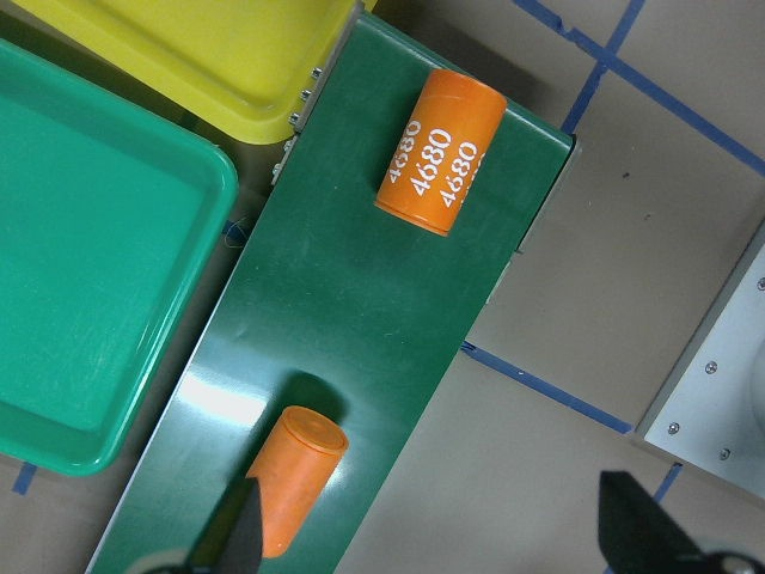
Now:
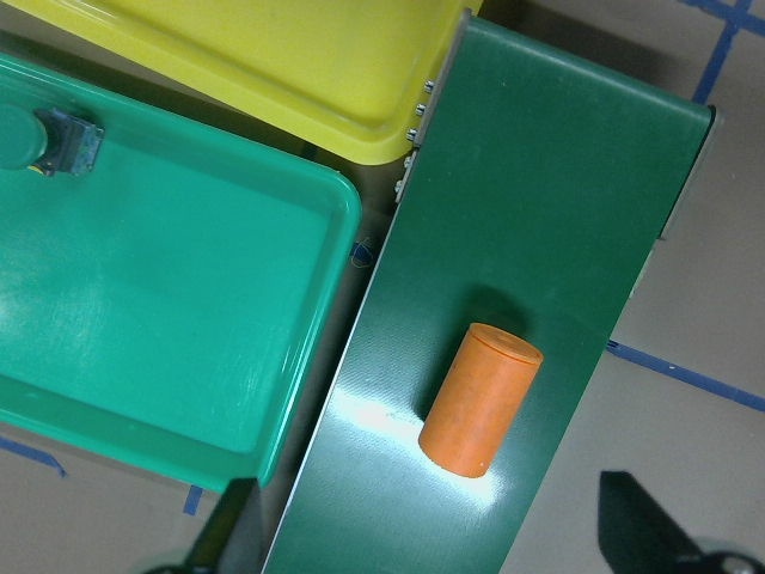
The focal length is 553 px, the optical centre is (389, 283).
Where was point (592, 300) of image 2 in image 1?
[451, 302]
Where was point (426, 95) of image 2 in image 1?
[312, 81]
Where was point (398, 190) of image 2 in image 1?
[275, 173]
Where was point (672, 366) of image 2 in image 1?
[521, 372]
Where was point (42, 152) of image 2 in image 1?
out of view
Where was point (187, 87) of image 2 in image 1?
[59, 33]
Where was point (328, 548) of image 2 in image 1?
[166, 531]
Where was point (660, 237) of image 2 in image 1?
[516, 251]
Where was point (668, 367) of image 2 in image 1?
[517, 373]
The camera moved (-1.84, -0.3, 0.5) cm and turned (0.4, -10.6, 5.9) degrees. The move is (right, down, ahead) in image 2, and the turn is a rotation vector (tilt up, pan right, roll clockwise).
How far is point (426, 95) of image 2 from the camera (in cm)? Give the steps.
Match in image 1: (312, 81)
Lens distortion: small
Corrected for the turn = (312, 81) rotated by (-0.4, 10.6, -5.9) degrees = (395, 91)
Disparity in x = 395 − 426 = -31 px
Pixels from centre = 395 − 389 = 6 px
Depth = (focal length × move right − pixels from centre × move ahead) ÷ disparity = (553 × (-1.84) − 6 × 0.5) ÷ (-31) = (-1017.52 − 3) ÷ (-31) = -1020.52 ÷ (-31) = 32.9 cm
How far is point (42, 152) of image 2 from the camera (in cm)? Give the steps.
Match in image 1: out of view, so can't triangulate
Depth ≈ 32.1 cm
